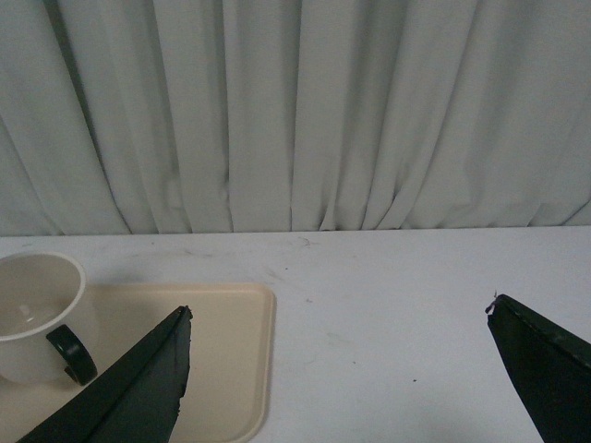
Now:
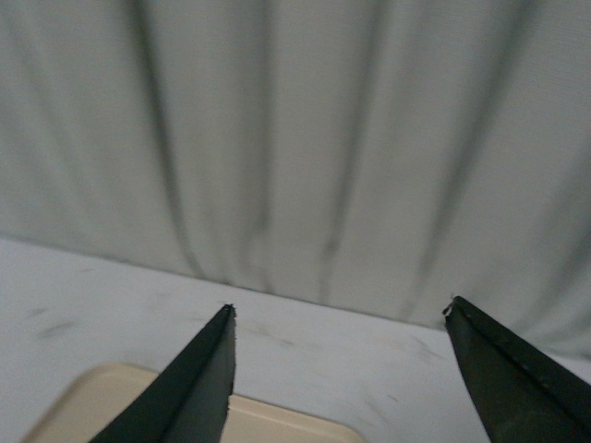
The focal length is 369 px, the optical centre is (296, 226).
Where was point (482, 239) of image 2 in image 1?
[315, 144]
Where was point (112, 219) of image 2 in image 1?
[50, 190]
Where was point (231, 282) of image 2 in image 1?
[158, 230]
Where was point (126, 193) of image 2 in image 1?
[62, 162]
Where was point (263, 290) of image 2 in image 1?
[184, 229]
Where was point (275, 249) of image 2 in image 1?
[187, 186]
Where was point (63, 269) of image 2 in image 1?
[5, 249]
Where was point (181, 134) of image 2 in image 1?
[103, 106]
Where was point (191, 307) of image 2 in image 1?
[129, 251]
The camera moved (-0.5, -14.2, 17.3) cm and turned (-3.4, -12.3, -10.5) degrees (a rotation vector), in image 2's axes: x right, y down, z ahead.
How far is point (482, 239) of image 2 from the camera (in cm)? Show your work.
Same point in image 1: (315, 144)
Lens distortion: small
With the camera's turn undone = (315, 144) rotated by (3.4, 12.3, 10.5) degrees = (415, 130)
Parallax in y = 130 − 239 = -109 px
Pixels from centre = 130 − 226 = -96 px
Depth = (focal length × move down − pixels from centre × move ahead) / parallax = (369 × (-14.2) − (-96) × 17.3) / (-109) = (-5239.8 − (-1660.8)) / (-109) = -3579 / (-109) = 32.8 cm
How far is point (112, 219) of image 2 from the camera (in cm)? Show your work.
Same point in image 1: (50, 190)
Lens distortion: small
With the camera's turn undone = (50, 190) rotated by (3.4, 12.3, 10.5) degrees = (160, 139)
Parallax in y = 139 − 219 = -80 px
Pixels from centre = 139 − 226 = -87 px
Depth = (focal length × move down − pixels from centre × move ahead) / parallax = (369 × (-14.2) − (-87) × 17.3) / (-80) = (-5239.8 − (-1505.1)) / (-80) = -3734.7 / (-80) = 46.7 cm
